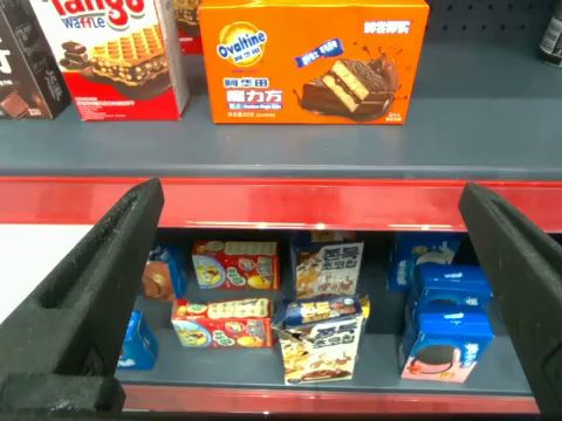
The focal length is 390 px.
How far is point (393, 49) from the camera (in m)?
0.302
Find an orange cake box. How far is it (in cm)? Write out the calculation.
Position in the image: (313, 59)
Endpoints: (205, 61), (417, 61)
Span in the image = 417 − 205 = 212 px
Physical span ≈ 17.0 cm
Distance = focal length × physical span ÷ span in the image = 390 × 17.0 ÷ 212 = 31.3 cm
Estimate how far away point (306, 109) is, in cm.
33.8
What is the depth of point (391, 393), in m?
0.569
